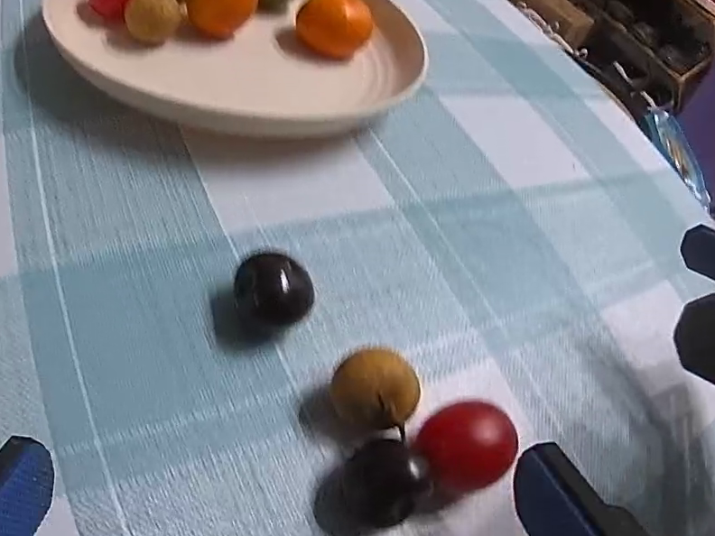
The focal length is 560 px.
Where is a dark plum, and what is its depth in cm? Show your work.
Location: (273, 287)
Edge pixels: (259, 250), (285, 327)
Apparent size = sqrt((285 - 259)^2 + (327 - 250)^2) = 81 px
Real size ≈ 2.9 cm
Depth = focal length * real size / apparent size = 560 * 2.9 / 81 = 20.0 cm
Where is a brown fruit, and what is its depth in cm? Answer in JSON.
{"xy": [376, 390], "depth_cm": 17.5}
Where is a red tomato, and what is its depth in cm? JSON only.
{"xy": [466, 443], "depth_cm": 17.0}
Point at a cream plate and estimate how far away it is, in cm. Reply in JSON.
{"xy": [261, 77], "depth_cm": 29.2}
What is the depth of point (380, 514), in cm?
16.2
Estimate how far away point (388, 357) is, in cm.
18.1
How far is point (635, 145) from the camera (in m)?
0.392
